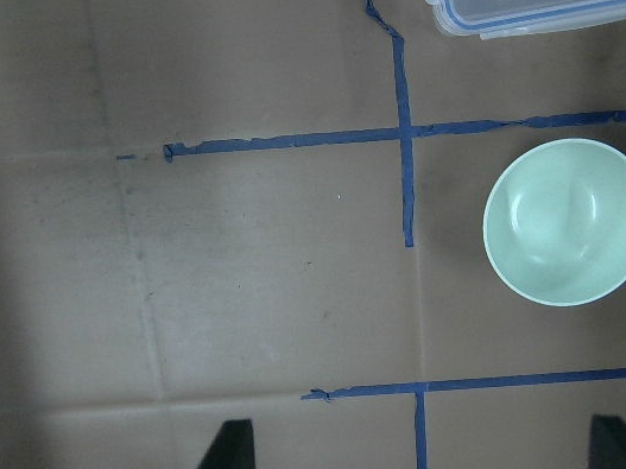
sideways alignment to the green bowl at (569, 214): right by 6.1 inches
estimated depth of the green bowl: 19.0 inches
Up/down (gripper camera) from the gripper axis to the green bowl: up
